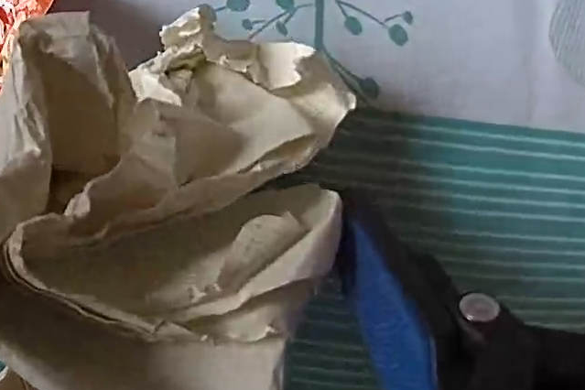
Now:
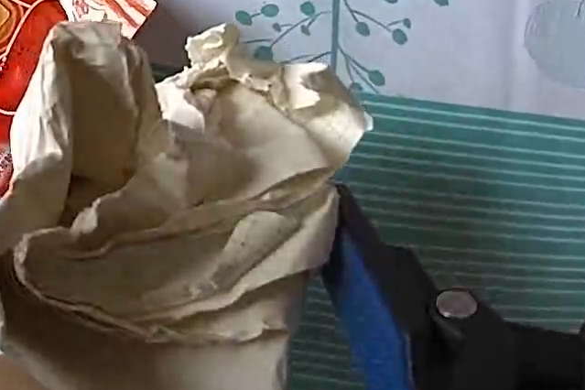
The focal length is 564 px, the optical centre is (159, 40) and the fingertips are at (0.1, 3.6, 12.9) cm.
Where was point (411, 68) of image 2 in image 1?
[413, 75]
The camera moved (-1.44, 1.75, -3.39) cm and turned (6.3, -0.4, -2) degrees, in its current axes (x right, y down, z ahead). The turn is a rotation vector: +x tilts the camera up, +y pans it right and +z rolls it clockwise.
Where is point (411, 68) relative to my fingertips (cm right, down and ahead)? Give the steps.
Match in image 1: (413, 75)
Lens distortion: large, but it has little effect on this depth
Without the rotation = (413, 75) rotated by (-6.3, 0.4, 2) degrees = (419, 147)
Disparity in y = 147 − 68 = 79 px
Pixels from centre = 147 − 40 = 107 px
Depth = (focal length × move down − pixels from centre × move ahead) ÷ disparity = (564 × 1.75 − 107 × (-3.39)) ÷ 79 = (987 − (-362.73)) ÷ 79 = 1349.73 ÷ 79 = 17.1 cm
Right of the camera ≈ 8.2 cm
Down from the camera ≈ 0.9 cm
Offset = (right, down, depth) − fingertips = (8.2, 0.9, 17.1) − (0.1, 3.6, 12.9) = (8.1, -2.7, 4.2) cm
Would the fingertips close on that exact spot? no
